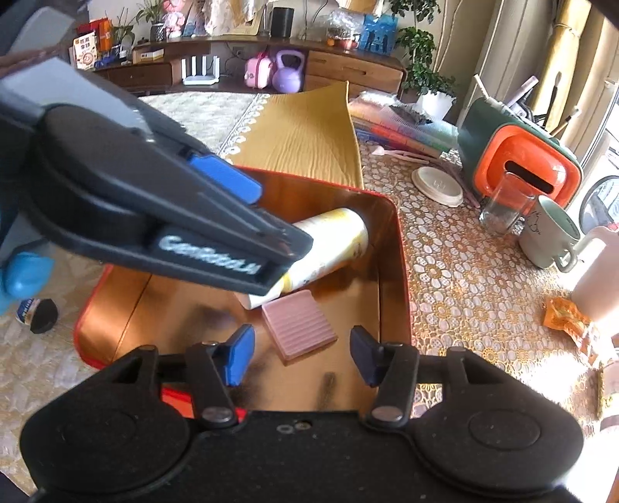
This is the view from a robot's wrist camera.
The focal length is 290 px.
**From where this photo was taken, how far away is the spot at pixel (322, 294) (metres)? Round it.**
Approximately 0.23 m.

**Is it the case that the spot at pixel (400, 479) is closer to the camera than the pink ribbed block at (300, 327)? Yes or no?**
Yes.

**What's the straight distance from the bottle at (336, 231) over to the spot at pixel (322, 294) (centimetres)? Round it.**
5 cm or so.

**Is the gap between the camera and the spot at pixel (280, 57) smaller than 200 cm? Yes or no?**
Yes.

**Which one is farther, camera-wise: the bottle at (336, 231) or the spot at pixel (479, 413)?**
The more distant is the bottle at (336, 231).

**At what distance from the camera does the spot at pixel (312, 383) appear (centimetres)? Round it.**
Its depth is about 18 cm.

